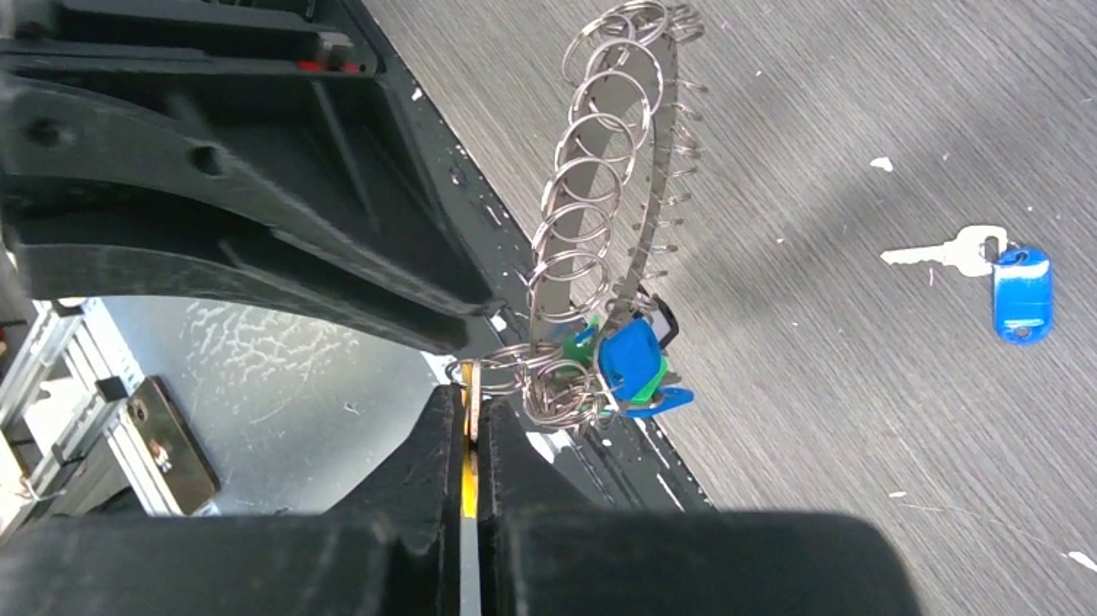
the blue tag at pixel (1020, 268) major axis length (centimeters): 5.0
